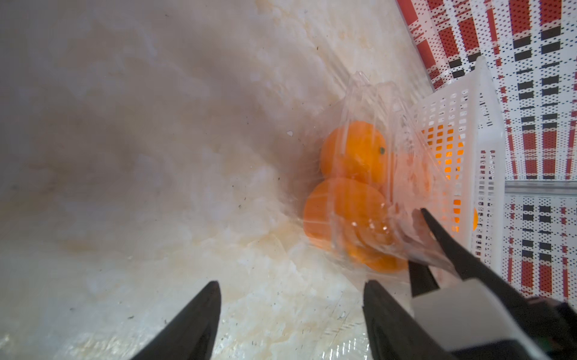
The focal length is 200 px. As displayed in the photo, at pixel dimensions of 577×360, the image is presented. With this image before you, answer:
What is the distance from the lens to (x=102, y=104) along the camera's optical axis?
0.117 meters

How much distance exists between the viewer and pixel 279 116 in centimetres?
19.4

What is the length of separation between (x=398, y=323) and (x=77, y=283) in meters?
0.159

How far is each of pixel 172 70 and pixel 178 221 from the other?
9.8 centimetres

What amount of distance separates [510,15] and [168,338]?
59.9cm

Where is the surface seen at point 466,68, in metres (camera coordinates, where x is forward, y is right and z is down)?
(0.456, 0.394, -0.231)

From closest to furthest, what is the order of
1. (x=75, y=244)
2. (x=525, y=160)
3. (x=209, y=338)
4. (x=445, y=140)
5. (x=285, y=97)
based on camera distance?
(x=209, y=338)
(x=75, y=244)
(x=285, y=97)
(x=445, y=140)
(x=525, y=160)

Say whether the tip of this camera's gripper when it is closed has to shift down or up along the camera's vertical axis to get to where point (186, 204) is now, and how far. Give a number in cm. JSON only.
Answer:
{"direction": "up", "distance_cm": 3.3}

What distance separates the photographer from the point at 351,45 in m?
0.265

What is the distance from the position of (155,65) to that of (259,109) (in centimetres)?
7.8

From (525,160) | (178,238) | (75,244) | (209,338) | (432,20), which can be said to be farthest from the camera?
(525,160)

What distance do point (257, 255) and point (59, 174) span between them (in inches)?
5.28

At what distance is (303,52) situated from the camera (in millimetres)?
213

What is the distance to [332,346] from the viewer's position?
241mm

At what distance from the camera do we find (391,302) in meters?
0.079

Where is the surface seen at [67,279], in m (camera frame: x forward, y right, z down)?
(0.108, -0.120, 0.051)

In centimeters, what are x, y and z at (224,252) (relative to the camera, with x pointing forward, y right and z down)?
(16.0, -5.3, 5.6)

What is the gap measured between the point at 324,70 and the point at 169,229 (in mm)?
213

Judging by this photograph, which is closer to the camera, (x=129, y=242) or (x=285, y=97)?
(x=129, y=242)

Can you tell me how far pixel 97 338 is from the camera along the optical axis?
0.379 ft

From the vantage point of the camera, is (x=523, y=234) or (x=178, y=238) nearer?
(x=178, y=238)

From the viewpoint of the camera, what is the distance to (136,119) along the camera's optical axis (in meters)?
0.126

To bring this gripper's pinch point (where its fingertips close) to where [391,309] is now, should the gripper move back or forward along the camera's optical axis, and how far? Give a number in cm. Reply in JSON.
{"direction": "back", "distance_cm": 2.0}

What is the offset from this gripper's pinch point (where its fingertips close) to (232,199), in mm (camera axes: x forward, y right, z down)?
(70, -48, -34)

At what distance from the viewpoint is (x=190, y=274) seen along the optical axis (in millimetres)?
145

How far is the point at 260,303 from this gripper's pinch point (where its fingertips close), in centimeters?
10.5

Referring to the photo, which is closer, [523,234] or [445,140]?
[445,140]
